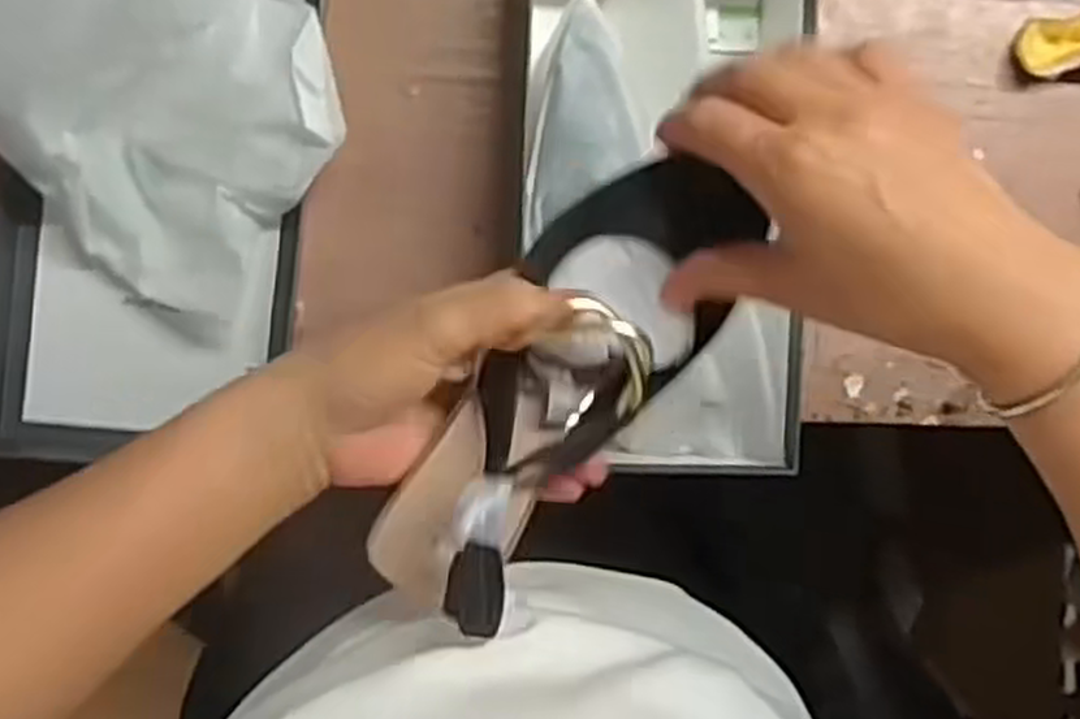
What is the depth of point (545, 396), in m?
0.365
